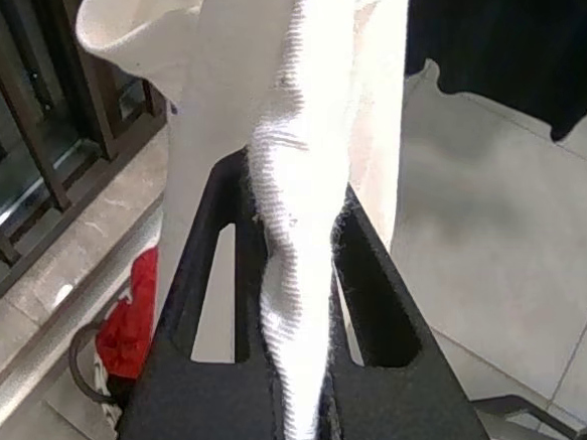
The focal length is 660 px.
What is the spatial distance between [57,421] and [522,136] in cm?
115.6

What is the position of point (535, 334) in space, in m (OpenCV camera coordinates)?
(0.458, 0.219, 1.324)

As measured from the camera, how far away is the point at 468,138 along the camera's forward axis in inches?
59.03

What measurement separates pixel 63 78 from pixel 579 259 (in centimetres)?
107.2

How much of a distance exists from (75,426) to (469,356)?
0.761 meters

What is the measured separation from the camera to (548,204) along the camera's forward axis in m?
1.454

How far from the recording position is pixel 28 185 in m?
1.033

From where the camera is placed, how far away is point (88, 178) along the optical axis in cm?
108.8

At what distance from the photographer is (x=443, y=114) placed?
1.516 meters

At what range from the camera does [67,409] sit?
1.233 metres

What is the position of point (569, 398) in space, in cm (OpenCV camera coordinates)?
(50.5, 32.9, 128.7)

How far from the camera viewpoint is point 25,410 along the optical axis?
1179 mm

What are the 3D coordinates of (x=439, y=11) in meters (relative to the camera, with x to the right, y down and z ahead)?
(0.197, -0.287, 0.916)

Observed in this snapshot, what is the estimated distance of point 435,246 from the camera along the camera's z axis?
1381 millimetres

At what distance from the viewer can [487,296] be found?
53.13 inches
